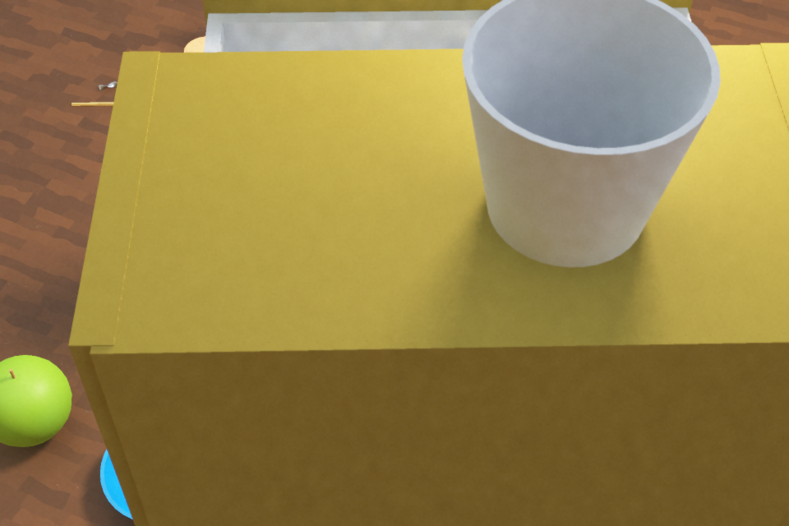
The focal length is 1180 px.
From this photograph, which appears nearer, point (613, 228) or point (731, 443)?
point (613, 228)

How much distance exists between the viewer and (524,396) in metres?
0.461

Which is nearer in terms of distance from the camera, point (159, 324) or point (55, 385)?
point (159, 324)

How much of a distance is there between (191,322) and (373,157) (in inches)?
4.30

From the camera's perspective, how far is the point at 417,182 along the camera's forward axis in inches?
19.16

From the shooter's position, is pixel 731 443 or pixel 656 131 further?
pixel 731 443

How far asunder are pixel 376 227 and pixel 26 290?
0.674 m

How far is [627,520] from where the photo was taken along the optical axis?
545mm

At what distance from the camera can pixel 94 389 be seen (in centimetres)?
45.7

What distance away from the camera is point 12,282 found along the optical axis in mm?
1067

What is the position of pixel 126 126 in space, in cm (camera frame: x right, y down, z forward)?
(-11.5, -5.9, 50.7)

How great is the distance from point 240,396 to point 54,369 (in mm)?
532

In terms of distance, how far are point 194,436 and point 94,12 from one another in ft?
3.062

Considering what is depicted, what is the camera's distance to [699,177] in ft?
1.604

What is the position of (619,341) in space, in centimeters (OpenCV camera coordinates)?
(8.3, 2.9, 43.6)

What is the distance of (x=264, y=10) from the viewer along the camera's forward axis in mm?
623

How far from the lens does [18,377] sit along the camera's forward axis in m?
0.921
